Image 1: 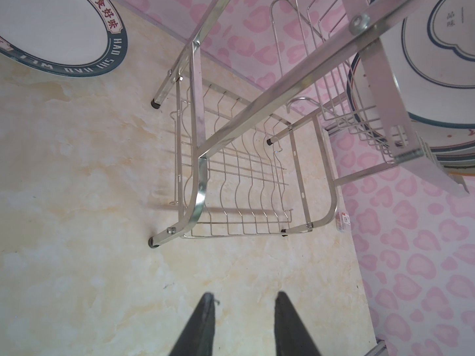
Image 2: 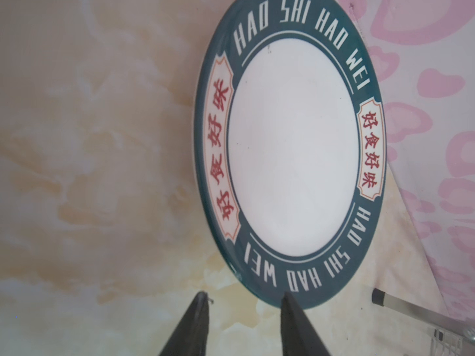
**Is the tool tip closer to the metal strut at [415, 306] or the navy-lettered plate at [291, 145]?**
navy-lettered plate

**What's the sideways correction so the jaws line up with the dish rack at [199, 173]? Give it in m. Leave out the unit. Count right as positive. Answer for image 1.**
-0.044

